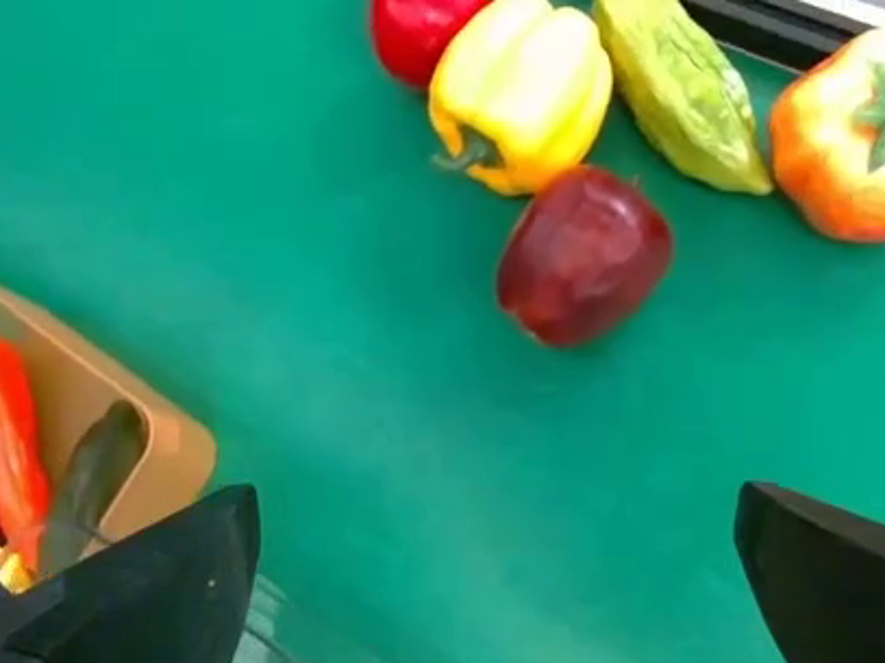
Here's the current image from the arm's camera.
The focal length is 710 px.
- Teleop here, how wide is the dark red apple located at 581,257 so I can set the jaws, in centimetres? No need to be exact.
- 7 cm.
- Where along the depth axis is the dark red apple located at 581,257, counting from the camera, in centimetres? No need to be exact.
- 29 cm.
